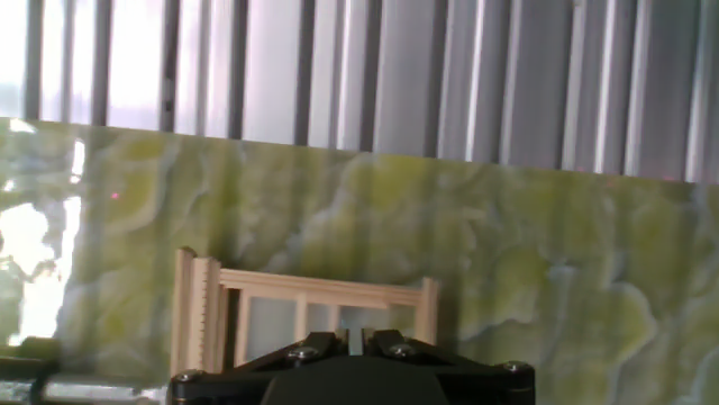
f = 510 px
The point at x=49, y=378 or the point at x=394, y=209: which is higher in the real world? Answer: point at x=49, y=378
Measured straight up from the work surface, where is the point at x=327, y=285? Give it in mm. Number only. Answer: 17
